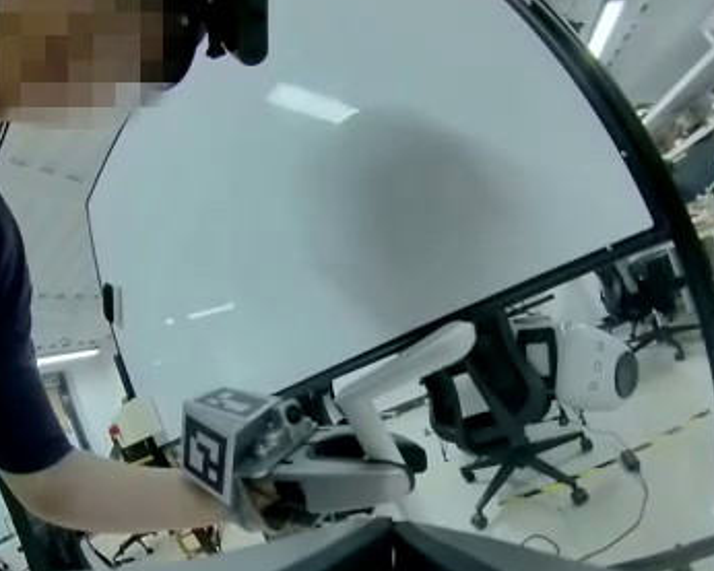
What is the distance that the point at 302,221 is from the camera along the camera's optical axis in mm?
470

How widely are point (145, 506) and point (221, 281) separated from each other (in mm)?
401

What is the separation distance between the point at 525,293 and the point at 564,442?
128.7 cm

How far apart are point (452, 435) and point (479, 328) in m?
0.42

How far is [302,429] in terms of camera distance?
0.25 meters

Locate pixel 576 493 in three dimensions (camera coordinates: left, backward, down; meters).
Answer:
(-0.799, -0.797, 0.723)

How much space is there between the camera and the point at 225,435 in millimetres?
199

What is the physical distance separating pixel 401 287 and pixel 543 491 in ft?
4.03

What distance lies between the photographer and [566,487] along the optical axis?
2.992 feet

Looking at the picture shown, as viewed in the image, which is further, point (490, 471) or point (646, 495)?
point (490, 471)

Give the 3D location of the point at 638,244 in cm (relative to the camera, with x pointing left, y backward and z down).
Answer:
(-29.3, -26.2, -6.0)

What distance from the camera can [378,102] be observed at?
0.41 meters

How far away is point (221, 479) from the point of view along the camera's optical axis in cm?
19.6

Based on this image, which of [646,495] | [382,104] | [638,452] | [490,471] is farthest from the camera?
[490,471]

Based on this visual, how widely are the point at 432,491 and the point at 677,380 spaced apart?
1.53 metres

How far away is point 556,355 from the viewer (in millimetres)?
944

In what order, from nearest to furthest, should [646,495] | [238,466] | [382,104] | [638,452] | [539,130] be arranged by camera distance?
[238,466] < [539,130] < [382,104] < [646,495] < [638,452]

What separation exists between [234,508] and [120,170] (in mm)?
975

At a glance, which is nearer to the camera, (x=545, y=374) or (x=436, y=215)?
(x=436, y=215)

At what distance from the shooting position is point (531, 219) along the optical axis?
1.048 feet

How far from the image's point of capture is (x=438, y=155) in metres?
0.37

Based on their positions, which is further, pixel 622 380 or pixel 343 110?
pixel 622 380

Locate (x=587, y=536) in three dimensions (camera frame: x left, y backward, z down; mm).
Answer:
(-735, -623, 769)
